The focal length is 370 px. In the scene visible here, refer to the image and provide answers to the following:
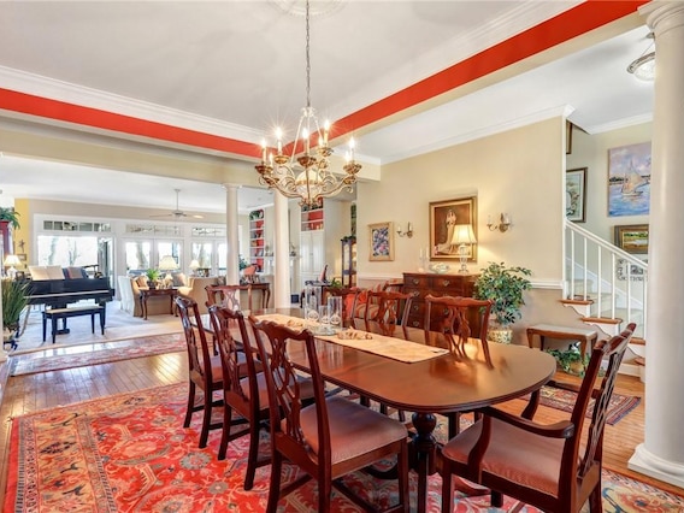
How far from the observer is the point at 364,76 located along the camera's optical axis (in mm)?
3305

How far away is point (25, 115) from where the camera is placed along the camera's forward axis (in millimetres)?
3225

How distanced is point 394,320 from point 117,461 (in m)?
2.06

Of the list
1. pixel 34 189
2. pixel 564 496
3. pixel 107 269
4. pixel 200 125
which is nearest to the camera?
pixel 564 496

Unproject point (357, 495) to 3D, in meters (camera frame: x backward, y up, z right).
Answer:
(-1.84, -1.17, 0.07)

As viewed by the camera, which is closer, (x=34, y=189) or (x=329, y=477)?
(x=329, y=477)

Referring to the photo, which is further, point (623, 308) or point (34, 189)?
point (34, 189)

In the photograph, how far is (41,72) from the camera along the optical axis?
313cm

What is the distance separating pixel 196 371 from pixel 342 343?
118 centimetres

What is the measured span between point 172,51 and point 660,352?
3748 mm

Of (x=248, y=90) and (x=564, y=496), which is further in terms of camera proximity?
(x=248, y=90)

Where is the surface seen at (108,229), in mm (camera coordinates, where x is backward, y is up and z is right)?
(-10873, 801, -6884)

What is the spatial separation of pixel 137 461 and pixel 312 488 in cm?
112

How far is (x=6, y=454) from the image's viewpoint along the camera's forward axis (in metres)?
2.32

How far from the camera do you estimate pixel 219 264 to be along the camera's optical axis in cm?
1308

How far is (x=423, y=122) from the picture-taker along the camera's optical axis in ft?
15.4

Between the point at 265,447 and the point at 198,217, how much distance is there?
979 cm

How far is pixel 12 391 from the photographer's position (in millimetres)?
3422

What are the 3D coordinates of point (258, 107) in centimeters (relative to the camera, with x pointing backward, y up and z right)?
(-392, 156, -88)

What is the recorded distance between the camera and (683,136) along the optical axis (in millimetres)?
2010

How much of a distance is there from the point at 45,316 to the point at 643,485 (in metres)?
6.85

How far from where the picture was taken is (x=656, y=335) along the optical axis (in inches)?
82.3

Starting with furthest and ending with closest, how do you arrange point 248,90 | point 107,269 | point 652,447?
1. point 107,269
2. point 248,90
3. point 652,447
